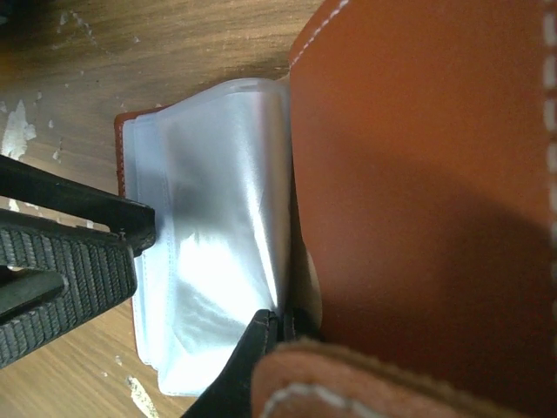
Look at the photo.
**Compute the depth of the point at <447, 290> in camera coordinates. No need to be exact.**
3 inches.

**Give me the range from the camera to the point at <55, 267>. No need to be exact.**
3 inches.

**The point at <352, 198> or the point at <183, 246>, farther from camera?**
The point at <183, 246>.

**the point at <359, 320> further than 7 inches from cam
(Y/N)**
N.

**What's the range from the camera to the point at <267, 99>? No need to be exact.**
3 inches.

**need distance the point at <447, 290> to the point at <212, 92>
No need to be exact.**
3 inches.

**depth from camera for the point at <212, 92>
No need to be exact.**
4 inches.

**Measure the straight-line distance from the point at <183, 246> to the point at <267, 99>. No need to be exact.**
2 inches.

